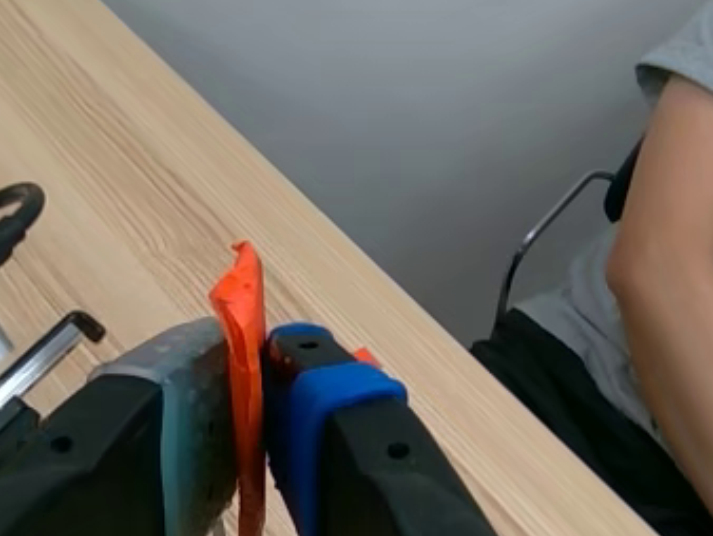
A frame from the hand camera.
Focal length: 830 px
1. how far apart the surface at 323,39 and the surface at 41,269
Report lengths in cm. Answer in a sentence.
Taking depth into account, the surface at 323,39 and the surface at 41,269 are 51.4 cm apart.
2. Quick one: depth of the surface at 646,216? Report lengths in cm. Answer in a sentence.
Looking through the camera, the surface at 646,216 is about 72.5 cm away.
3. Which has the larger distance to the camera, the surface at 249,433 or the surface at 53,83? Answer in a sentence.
Measured from the camera, the farther of the surface at 249,433 and the surface at 53,83 is the surface at 53,83.
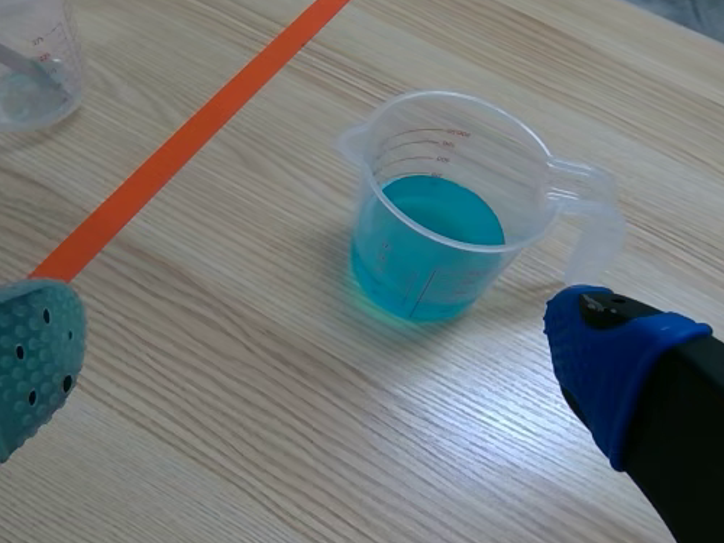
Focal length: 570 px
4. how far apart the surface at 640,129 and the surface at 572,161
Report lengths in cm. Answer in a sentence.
Taking depth into account, the surface at 640,129 and the surface at 572,161 are 6.7 cm apart.
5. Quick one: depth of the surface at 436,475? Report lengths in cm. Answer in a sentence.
Looking through the camera, the surface at 436,475 is about 27.0 cm away.
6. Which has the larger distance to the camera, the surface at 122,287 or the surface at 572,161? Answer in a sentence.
Measured from the camera, the farther of the surface at 122,287 and the surface at 572,161 is the surface at 572,161.
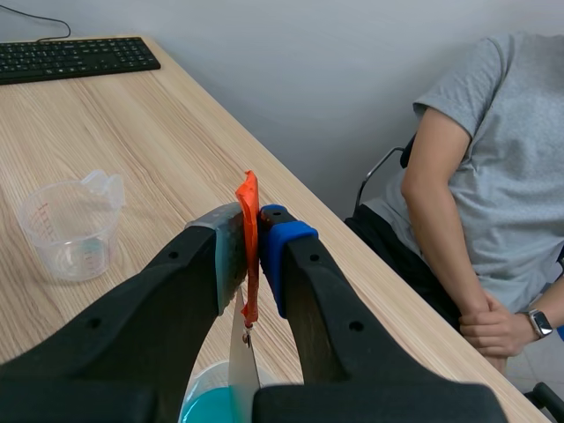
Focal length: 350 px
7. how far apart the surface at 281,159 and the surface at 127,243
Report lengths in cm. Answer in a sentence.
Taking depth into account, the surface at 281,159 and the surface at 127,243 are 69.0 cm apart.
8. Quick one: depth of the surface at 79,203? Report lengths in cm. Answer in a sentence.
Looking through the camera, the surface at 79,203 is about 41.5 cm away.
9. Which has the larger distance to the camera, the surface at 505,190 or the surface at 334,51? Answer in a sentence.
Measured from the camera, the farther of the surface at 505,190 and the surface at 334,51 is the surface at 334,51.
